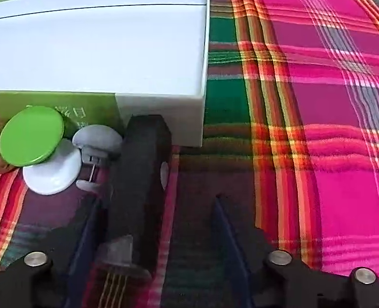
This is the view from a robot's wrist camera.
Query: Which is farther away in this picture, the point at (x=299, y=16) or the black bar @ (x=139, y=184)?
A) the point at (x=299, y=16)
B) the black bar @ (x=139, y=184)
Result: A
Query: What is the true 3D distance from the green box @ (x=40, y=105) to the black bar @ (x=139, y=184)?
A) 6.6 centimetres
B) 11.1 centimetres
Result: A
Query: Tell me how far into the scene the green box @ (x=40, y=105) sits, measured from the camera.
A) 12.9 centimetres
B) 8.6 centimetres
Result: A
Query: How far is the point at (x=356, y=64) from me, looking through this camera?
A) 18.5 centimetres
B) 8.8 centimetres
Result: A
